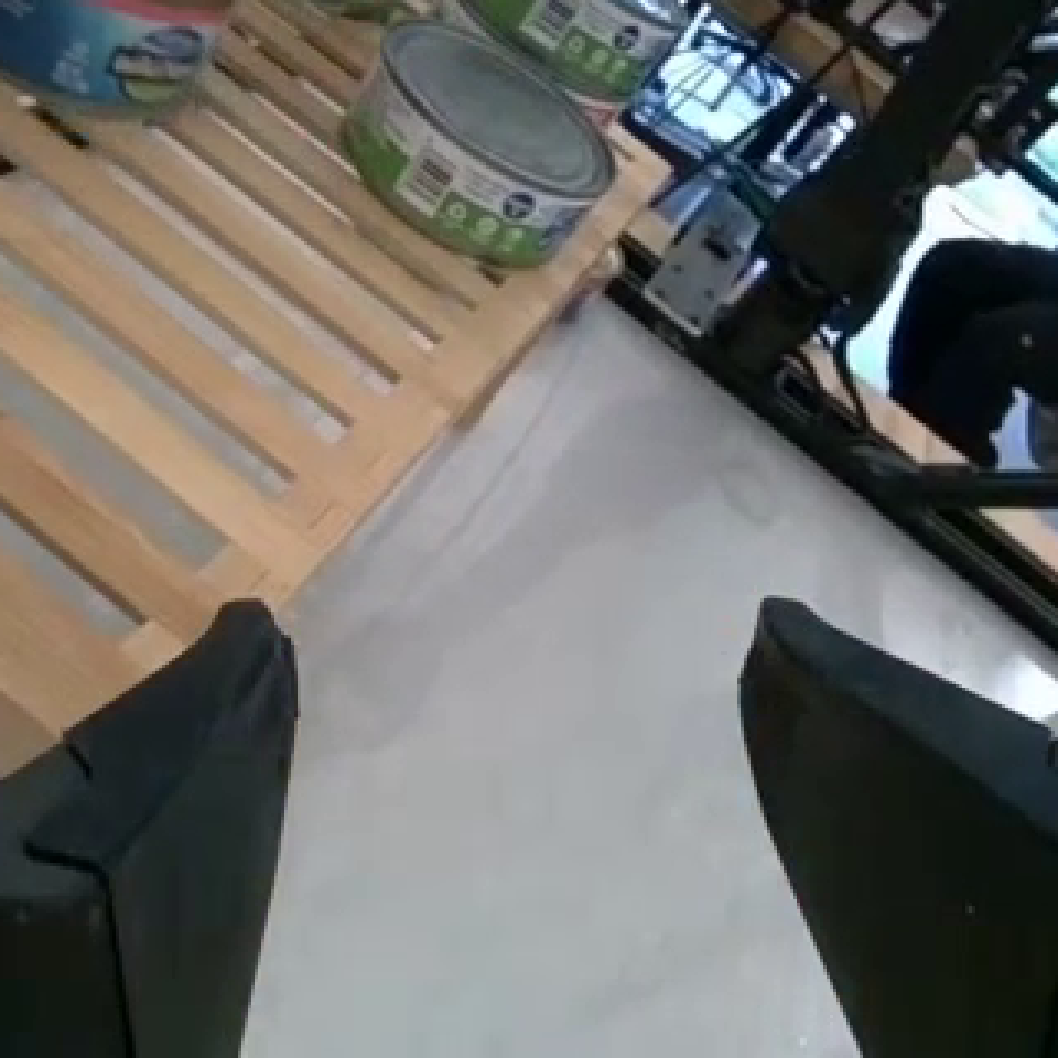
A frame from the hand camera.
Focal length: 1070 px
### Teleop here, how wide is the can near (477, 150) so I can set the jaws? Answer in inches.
3.0 inches.

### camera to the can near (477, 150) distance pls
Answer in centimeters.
30.9 centimeters.

